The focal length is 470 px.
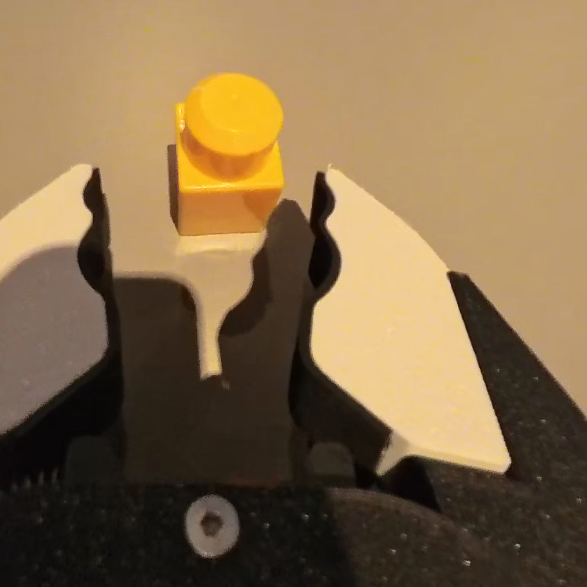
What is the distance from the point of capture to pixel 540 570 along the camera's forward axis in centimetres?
6.4

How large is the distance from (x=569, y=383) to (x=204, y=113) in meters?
0.153

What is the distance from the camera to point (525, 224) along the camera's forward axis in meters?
0.198

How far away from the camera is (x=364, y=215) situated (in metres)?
0.111

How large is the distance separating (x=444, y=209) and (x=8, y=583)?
0.178 metres

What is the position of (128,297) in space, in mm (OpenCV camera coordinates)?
(-57, 1, 155)

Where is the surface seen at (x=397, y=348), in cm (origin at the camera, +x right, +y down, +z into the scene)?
(1.6, 0.8, 8.3)

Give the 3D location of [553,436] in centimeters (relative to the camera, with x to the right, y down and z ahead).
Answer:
(3.4, 1.8, 7.7)

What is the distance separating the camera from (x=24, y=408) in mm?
63

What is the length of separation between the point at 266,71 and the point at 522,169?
11.2 cm

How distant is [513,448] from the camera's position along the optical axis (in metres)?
0.074

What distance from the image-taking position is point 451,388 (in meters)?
0.080

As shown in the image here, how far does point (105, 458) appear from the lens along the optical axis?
60 millimetres

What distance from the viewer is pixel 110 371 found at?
0.073 m

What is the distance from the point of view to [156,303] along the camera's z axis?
0.157 meters
